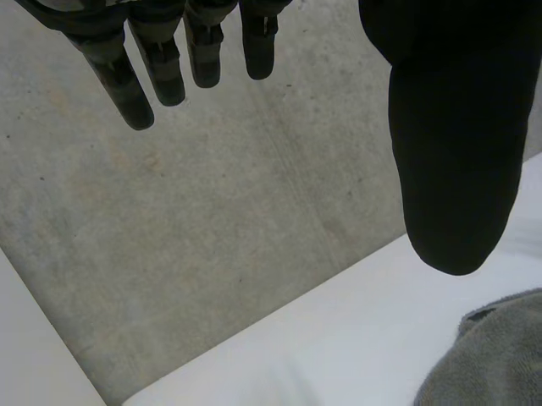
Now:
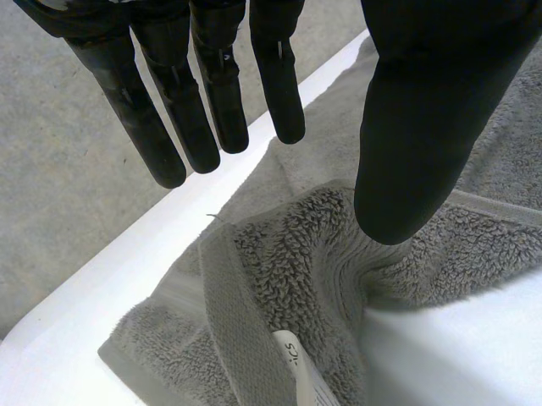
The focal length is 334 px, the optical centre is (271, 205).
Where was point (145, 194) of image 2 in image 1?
[249, 312]
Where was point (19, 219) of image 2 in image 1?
[151, 315]
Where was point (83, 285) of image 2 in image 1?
[183, 389]
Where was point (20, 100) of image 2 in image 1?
[178, 225]
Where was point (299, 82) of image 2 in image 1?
hidden
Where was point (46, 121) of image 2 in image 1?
[190, 242]
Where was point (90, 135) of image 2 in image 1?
[219, 257]
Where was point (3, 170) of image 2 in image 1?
[151, 275]
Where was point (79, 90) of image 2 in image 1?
[220, 221]
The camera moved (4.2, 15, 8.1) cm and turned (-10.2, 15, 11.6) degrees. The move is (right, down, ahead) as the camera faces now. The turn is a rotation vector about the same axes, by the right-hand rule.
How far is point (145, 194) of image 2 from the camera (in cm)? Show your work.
Match in image 1: (249, 312)
Lens distortion: small
With the camera's turn undone = (249, 312) rotated by (10.2, -15, -11.6) degrees = (177, 264)
Disparity in y = 264 - 194 = 70 px
Pixels from centre = 264 - 205 = 59 px
Depth = (focal length × move down - pixels from centre × move ahead) / disparity = (334 × 15 - 59 × 8.1) / 70 = (5010 - 477.9) / 70 = 4532.1 / 70 = 64.7 cm
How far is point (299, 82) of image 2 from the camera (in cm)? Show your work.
Match in image 1: hidden, so can't triangulate
Depth by eye ≈ 76.6 cm
